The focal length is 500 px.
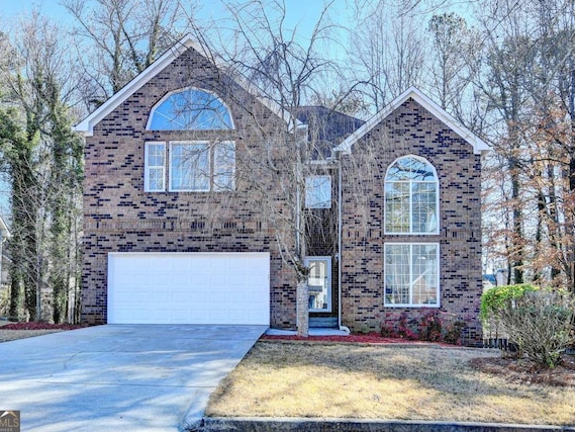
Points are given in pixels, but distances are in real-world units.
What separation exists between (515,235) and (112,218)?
43.8 ft

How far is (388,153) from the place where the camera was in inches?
569

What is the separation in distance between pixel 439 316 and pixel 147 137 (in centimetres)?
949

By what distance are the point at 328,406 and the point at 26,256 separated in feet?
45.8

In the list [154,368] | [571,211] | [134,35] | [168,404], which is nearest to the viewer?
[168,404]

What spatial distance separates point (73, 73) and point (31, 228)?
799 cm

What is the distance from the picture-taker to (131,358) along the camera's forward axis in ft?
28.6

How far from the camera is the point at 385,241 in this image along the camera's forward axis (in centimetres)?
1418

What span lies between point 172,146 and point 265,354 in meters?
7.24

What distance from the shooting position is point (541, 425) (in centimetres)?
544

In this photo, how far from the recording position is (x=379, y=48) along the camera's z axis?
23.7m

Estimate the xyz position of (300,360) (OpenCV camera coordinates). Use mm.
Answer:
(227, 2511, 8708)

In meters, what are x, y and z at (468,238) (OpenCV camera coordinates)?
(5.03, 0.62, 14.02)

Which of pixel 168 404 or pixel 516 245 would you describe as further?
pixel 516 245

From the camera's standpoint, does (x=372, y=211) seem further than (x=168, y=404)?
Yes

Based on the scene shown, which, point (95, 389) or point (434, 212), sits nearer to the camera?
point (95, 389)

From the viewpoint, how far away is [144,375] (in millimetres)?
7448

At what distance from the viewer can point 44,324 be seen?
1485 centimetres

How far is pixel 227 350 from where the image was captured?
9536 mm

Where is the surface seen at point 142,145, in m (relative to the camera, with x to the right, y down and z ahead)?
(-4.08, -2.00, 14.08)

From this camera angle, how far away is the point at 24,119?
22.1 meters

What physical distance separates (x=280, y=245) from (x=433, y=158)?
5.19 meters

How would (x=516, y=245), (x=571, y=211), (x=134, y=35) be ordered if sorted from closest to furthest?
(x=571, y=211), (x=516, y=245), (x=134, y=35)
